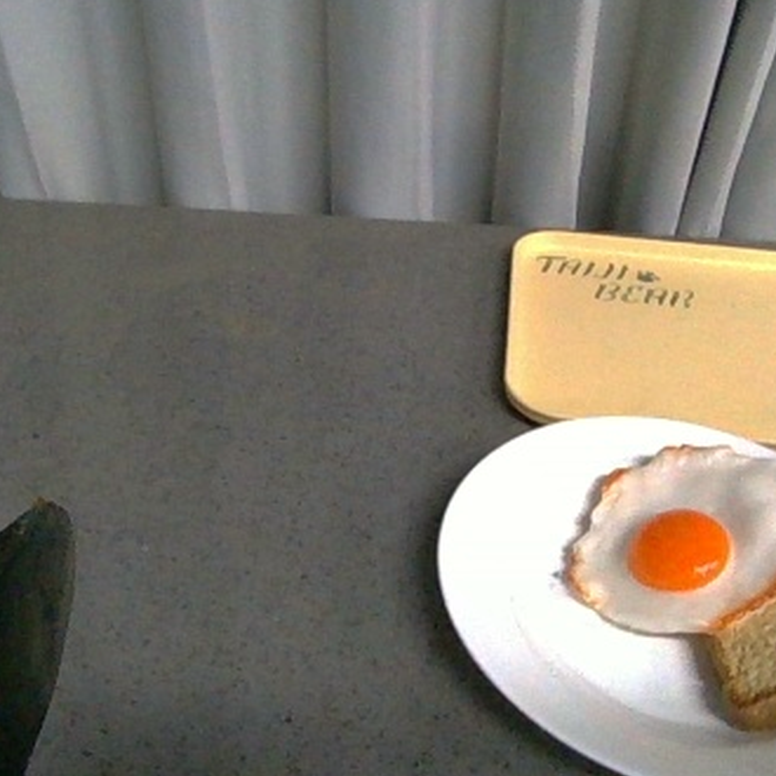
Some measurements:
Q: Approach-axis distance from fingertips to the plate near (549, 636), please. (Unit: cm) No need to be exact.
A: 19 centimeters
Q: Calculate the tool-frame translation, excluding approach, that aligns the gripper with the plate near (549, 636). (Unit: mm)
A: 69 millimeters to the right; 226 millimeters down
